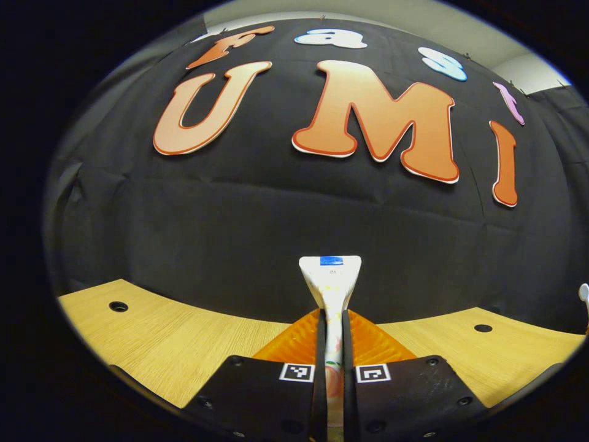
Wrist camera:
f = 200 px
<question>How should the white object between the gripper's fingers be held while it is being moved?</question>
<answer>Keep a steady, gentle grip on it so it doesn't slip or get crushed.</answer>
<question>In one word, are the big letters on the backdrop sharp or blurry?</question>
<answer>Sharp</answer>
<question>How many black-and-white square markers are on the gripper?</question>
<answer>Two markers</answer>
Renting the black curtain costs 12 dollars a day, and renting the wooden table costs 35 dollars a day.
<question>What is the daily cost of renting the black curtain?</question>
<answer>Renting the black curtain costs 12 dollars a day.</answer>
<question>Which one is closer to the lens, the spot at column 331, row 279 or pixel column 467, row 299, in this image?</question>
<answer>Pretty sure it's the spot at column 331, row 279.</answer>
